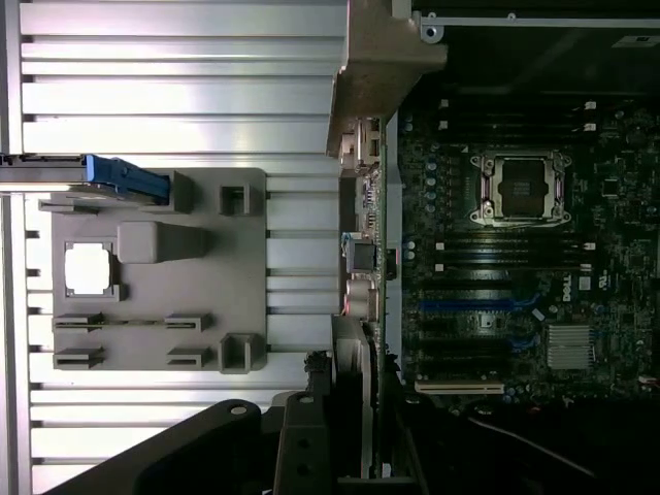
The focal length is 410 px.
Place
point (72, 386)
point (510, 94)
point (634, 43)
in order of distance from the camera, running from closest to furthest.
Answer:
point (634, 43) < point (510, 94) < point (72, 386)

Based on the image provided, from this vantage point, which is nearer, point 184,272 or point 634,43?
point 634,43

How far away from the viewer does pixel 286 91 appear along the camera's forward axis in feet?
1.348

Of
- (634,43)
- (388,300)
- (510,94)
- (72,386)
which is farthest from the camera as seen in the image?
(72,386)

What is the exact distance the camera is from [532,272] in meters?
0.401

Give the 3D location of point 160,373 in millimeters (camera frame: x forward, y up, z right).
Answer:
(422, -127, -176)

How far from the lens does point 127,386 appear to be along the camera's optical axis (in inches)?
16.63

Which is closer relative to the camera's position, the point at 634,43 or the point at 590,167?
the point at 634,43

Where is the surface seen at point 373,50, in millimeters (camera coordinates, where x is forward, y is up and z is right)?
(105, 53, 12)

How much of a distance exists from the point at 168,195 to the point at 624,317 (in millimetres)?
462

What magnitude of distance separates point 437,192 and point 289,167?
0.150 meters

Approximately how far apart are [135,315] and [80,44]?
28.3 cm

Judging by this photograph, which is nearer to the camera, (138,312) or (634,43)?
(634,43)

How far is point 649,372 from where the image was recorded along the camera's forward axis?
40.8 centimetres

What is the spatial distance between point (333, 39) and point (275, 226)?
19.8 centimetres

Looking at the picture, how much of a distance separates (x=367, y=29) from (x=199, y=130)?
0.346 metres

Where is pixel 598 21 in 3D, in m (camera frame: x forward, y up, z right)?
(0.251, 0.145, 0.168)

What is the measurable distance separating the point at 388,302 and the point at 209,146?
0.266m

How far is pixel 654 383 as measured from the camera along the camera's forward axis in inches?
15.86

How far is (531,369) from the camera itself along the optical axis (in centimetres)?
40.5

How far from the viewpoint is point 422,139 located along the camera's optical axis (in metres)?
0.395

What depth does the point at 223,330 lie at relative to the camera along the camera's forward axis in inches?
16.32

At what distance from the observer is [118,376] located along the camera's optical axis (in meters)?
0.422
